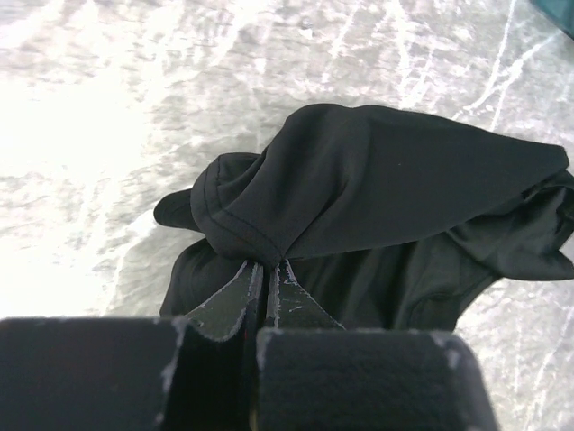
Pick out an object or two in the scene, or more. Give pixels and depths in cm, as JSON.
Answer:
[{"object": "cloth", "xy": [377, 188], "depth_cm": 24.2}]

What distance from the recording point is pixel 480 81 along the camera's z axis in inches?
13.41

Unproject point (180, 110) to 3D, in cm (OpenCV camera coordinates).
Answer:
(-7.4, -7.3, 24.5)

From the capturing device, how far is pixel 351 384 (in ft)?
0.098

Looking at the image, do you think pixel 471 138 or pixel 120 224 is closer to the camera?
pixel 120 224

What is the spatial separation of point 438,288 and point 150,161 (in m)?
0.262

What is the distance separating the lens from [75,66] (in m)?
0.221

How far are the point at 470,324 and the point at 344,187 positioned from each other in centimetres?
24.9

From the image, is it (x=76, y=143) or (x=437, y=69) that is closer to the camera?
(x=76, y=143)

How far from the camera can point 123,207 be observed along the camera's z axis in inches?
9.38

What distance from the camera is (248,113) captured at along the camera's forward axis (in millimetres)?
263

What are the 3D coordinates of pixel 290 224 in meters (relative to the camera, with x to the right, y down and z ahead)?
(0.002, 0.004, 0.184)

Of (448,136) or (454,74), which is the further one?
(454,74)

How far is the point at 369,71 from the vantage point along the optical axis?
0.296 meters

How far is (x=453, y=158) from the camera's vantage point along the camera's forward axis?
27.8 centimetres

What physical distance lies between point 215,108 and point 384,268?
0.617 feet

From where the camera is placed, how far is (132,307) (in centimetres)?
24.6

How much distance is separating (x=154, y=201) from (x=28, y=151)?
80 mm
